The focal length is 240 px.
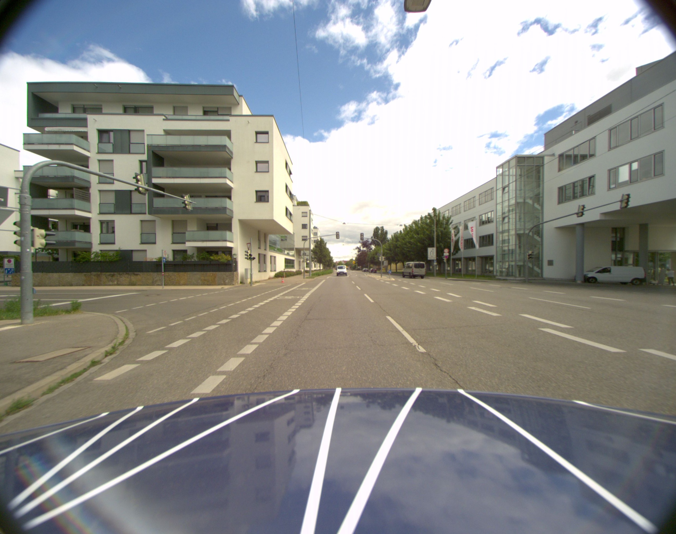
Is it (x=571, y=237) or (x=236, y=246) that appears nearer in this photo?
(x=236, y=246)

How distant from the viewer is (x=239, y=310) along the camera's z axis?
31.4ft

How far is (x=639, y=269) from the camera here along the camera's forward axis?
77.6 feet

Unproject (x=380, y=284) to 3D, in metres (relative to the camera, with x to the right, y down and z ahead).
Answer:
(3.13, 1.15, 18.20)

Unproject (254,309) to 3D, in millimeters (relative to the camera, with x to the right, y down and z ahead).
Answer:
(-3499, 1669, 9834)

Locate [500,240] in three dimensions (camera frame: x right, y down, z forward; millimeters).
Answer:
(20576, -3724, 30293)

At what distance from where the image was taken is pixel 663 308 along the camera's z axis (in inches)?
315

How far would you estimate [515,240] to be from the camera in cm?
3330

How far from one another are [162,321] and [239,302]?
13.1ft

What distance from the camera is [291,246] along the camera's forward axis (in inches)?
2235

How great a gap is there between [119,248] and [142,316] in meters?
19.5

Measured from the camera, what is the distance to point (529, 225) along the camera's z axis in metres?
27.2

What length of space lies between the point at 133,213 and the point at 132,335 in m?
22.8

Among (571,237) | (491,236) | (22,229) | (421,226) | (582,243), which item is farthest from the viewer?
(421,226)

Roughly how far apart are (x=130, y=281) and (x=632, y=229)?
174ft

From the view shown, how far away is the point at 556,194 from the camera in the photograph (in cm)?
2701

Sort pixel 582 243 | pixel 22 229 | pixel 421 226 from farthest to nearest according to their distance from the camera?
1. pixel 421 226
2. pixel 582 243
3. pixel 22 229

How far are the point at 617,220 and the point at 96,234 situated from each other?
52734 mm

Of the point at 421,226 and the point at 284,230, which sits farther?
the point at 421,226

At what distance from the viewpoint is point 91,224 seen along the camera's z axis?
78.4 feet

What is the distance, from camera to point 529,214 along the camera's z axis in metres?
30.1

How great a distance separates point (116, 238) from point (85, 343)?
917 inches
